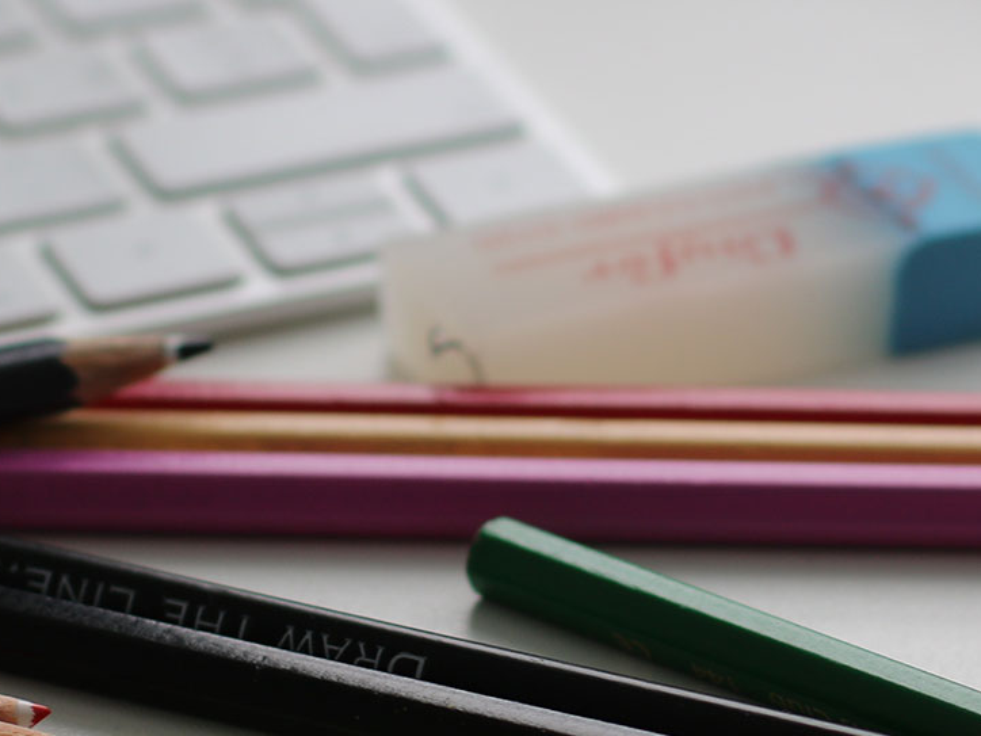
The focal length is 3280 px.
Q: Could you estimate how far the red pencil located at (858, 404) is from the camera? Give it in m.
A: The depth is 0.297 m.
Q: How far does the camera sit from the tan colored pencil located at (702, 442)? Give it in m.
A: Around 0.289 m.
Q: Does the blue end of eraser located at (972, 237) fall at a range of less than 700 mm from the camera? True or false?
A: True
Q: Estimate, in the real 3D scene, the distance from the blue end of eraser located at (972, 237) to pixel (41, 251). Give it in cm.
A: About 9.6 cm.
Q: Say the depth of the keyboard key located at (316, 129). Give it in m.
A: Approximately 0.362 m.
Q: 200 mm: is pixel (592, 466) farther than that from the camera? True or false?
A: True
